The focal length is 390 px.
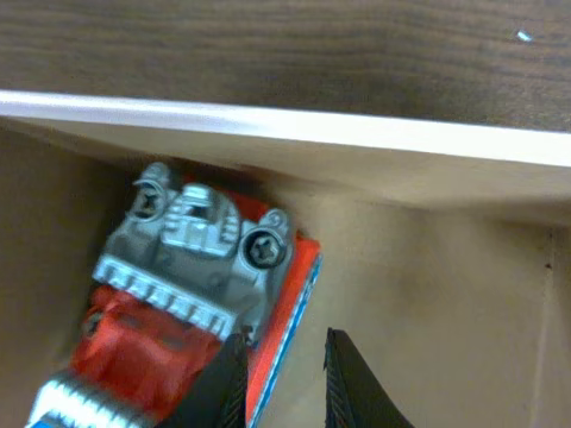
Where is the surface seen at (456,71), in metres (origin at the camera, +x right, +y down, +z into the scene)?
(0.073, -0.061, 0.167)

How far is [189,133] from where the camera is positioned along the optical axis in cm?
8.4

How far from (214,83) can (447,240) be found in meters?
0.128

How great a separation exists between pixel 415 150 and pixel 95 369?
0.099 meters

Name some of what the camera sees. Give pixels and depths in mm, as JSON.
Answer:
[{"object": "red truck", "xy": [195, 285], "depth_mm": 114}]

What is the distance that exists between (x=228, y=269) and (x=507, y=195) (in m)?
0.081

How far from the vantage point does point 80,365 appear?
0.344 feet

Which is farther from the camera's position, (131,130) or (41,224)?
(41,224)

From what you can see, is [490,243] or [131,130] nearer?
[131,130]

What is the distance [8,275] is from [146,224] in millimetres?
44

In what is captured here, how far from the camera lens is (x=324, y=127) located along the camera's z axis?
73 millimetres

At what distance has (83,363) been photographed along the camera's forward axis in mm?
105

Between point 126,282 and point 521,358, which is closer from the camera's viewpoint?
point 126,282

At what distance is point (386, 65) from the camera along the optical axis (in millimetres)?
172

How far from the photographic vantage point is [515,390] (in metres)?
0.153

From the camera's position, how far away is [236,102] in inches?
7.22

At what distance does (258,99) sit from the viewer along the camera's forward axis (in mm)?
181

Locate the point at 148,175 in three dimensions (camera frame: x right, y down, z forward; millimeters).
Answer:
(-43, -12, 120)
